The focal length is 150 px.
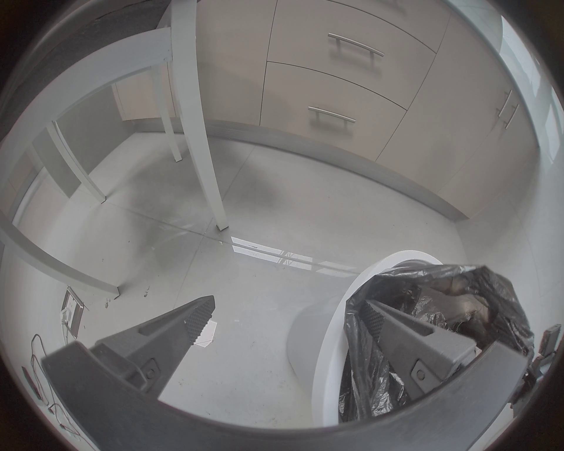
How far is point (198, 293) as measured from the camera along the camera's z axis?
291mm

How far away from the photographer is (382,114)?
0.356 meters

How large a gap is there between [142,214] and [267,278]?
41.3cm

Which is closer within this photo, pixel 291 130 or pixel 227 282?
pixel 227 282

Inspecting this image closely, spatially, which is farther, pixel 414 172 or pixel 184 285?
pixel 414 172

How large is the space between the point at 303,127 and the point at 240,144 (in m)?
0.281

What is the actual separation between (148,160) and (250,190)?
1.549ft

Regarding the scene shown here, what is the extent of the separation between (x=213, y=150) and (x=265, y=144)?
0.717 feet

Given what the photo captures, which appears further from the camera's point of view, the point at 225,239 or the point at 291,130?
the point at 291,130

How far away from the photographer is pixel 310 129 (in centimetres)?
46.3

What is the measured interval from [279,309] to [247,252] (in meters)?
0.151

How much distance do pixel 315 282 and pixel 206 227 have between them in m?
0.311

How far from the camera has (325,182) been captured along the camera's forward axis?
21.45 inches

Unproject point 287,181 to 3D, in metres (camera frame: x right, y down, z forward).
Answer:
(0.019, -0.151, 0.509)

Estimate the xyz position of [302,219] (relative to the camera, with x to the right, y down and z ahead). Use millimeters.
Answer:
(60, -19, 438)

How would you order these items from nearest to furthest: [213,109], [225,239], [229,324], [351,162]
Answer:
[229,324] → [225,239] → [213,109] → [351,162]

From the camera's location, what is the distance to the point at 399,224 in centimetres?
50.9

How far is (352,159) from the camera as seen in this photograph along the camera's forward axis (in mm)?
560

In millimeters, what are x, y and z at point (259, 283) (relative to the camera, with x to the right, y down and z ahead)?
(-49, 129, 327)

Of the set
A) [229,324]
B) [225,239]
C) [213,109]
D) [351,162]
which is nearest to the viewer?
[229,324]

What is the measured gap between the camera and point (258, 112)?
443mm

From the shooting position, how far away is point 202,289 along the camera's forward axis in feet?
0.973

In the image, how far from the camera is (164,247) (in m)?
0.324
